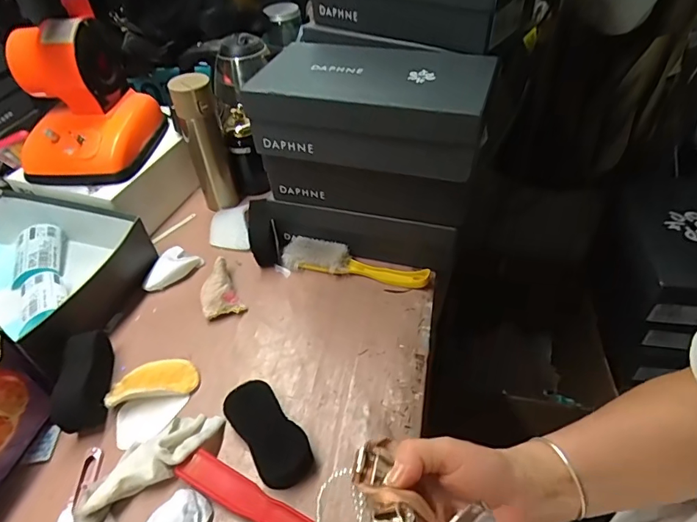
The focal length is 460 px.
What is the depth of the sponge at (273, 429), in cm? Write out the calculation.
Edges: (242, 384), (298, 483)
True size: about 13.5 cm
Size in the image = sqrt((298 - 242)^2 + (483 - 384)^2) = 114 px
Distance = focal length * true size / size in the image = 460 * 13.5 / 114 = 54.5 cm
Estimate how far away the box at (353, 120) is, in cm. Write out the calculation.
Edges: (242, 90), (483, 125)
True size: about 33.1 cm
Size in the image = sqrt((483 - 242)^2 + (125 - 90)^2) = 244 px
Distance = focal length * true size / size in the image = 460 * 33.1 / 244 = 62.4 cm
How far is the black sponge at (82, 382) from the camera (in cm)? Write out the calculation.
Edges: (90, 331), (73, 433)
True size: about 13.0 cm
Size in the image = sqrt((90 - 73)^2 + (433 - 331)^2) = 103 px
Distance = focal length * true size / size in the image = 460 * 13.0 / 103 = 58.1 cm
